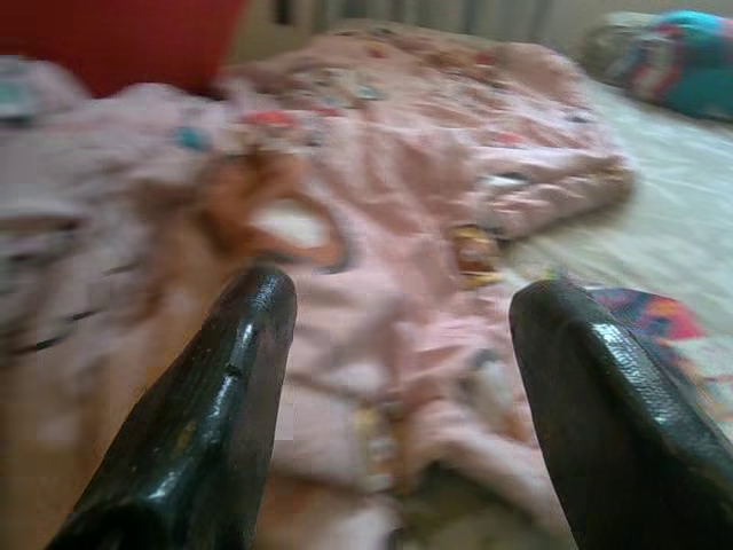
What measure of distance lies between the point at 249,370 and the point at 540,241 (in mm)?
495

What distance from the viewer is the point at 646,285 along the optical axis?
481mm

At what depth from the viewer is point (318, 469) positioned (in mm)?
204

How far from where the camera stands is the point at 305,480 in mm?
207

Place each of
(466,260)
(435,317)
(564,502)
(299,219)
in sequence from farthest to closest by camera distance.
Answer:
(466,260) → (435,317) → (299,219) → (564,502)

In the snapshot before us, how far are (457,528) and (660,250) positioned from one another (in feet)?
1.475

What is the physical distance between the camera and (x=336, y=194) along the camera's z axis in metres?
0.407

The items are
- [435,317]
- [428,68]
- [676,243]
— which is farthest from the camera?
[428,68]

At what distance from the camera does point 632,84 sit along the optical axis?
3.578 feet

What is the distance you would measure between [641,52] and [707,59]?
0.133 meters

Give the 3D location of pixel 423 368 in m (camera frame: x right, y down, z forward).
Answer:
(0.037, 0.060, 0.296)

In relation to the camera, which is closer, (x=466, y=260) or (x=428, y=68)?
(x=466, y=260)

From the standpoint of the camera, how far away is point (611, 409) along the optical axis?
0.205 ft

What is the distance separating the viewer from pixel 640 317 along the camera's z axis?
0.421 meters

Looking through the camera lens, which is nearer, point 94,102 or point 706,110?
point 94,102

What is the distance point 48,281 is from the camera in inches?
11.13

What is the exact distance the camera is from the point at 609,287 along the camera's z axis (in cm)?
46.4

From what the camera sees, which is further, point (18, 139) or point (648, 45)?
point (648, 45)

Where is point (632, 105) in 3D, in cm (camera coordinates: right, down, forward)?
(61.0, -38.6, 103.3)

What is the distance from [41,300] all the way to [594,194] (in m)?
0.578

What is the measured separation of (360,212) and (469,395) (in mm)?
188

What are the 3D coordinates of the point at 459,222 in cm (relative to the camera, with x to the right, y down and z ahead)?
(8.9, -4.9, 43.5)

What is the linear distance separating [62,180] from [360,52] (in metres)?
0.790
